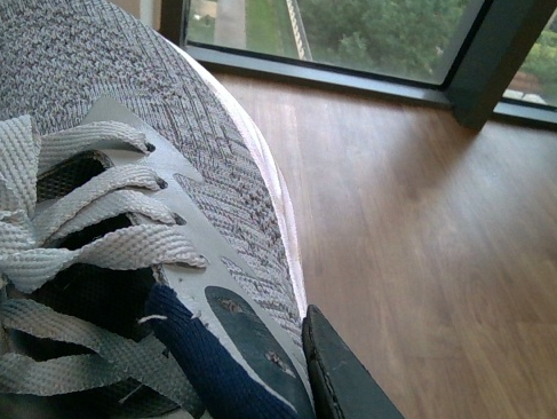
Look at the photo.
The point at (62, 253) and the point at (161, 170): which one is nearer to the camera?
The point at (62, 253).
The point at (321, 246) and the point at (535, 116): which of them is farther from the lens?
The point at (535, 116).
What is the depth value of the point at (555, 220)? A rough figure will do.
45 inches.
